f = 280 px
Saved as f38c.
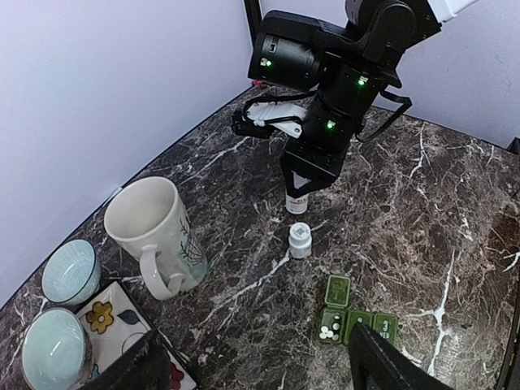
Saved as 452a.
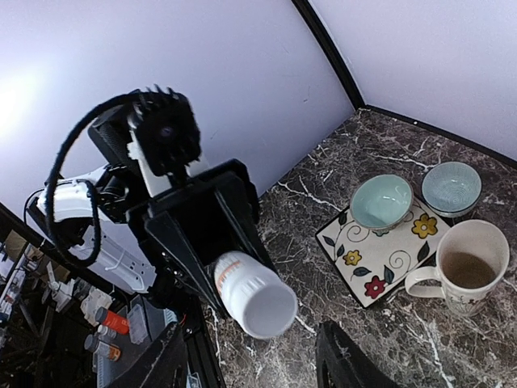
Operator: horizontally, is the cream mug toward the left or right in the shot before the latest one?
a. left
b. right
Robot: a
